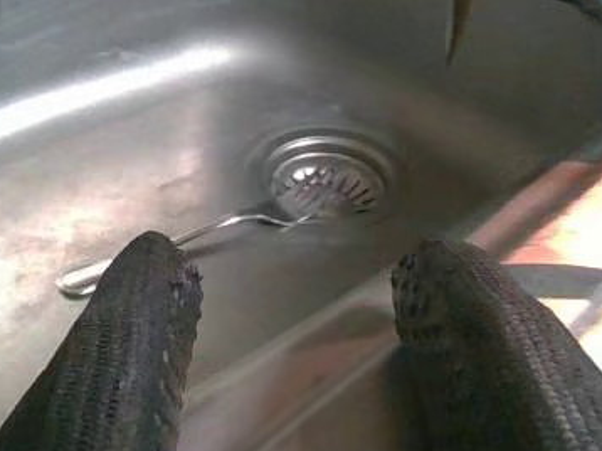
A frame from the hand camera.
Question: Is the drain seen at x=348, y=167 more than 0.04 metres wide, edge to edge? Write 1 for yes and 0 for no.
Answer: 1

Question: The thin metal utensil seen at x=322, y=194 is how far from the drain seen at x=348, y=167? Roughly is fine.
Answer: around 0.03 metres

